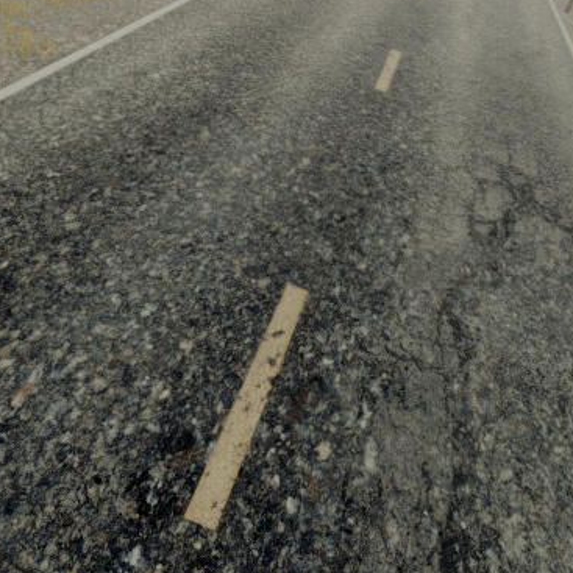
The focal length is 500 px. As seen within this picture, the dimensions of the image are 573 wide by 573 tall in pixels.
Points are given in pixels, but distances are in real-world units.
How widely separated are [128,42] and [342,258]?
15.0 feet

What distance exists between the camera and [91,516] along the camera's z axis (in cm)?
260

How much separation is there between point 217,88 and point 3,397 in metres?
4.30

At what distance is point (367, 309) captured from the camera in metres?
3.83

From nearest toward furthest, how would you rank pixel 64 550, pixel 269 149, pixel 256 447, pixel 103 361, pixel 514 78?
pixel 64 550
pixel 256 447
pixel 103 361
pixel 269 149
pixel 514 78

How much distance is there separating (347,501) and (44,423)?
5.58 ft

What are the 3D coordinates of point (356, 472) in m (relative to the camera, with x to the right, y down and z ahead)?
(0.41, 1.05, 2.97)

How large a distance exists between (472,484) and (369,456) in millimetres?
638

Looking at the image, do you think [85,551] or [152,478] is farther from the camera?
[152,478]

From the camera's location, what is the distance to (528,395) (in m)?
3.59

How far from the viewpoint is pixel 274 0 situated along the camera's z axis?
340 inches

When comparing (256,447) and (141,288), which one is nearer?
(256,447)

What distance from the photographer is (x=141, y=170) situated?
179 inches

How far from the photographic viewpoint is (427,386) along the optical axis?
3.46 m

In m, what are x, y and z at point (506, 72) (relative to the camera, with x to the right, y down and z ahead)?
(3.86, -3.75, 8.25)

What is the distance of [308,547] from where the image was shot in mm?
2666

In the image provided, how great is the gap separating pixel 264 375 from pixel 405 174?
303 centimetres

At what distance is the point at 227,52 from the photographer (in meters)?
6.70

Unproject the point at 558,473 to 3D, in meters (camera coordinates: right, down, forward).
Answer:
(1.73, 1.17, 3.22)

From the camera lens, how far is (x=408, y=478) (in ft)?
9.85

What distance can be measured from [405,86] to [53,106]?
4606 millimetres

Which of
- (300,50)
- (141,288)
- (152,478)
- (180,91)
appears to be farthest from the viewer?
(300,50)

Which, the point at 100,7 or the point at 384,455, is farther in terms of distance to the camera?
the point at 100,7
